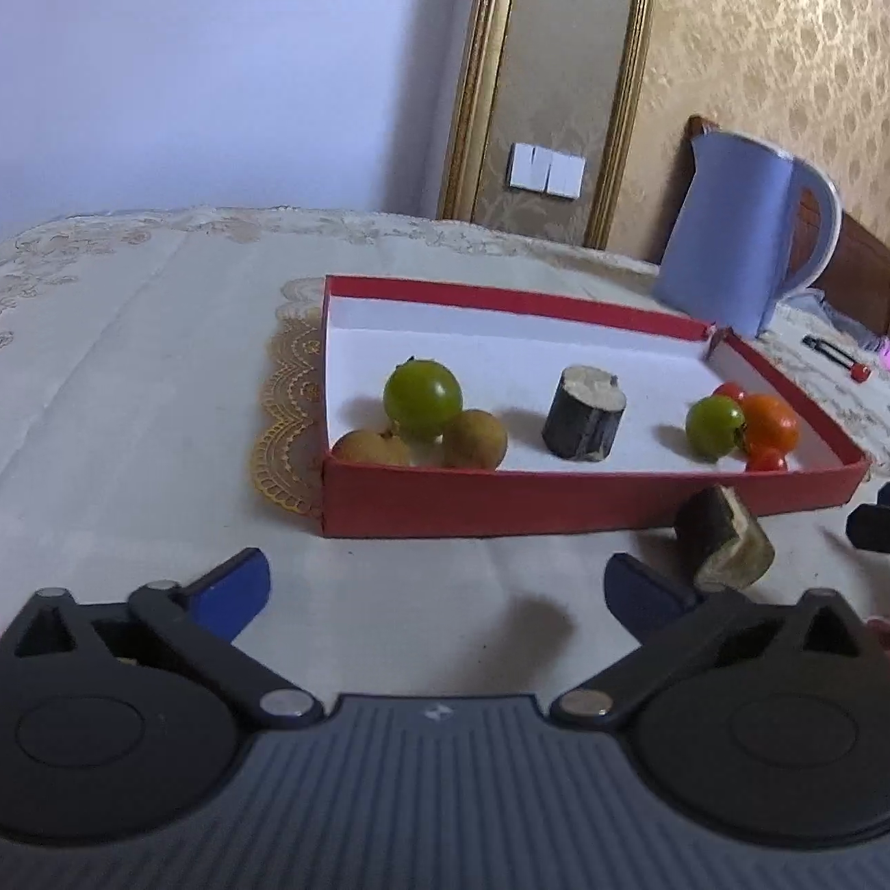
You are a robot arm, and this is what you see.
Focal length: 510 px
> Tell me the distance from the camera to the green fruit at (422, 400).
About 21.4 cm
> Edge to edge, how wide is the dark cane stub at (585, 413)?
About 3.3 cm
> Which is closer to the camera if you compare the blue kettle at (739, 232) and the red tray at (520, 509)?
The red tray
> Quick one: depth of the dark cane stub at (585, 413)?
About 22.2 cm
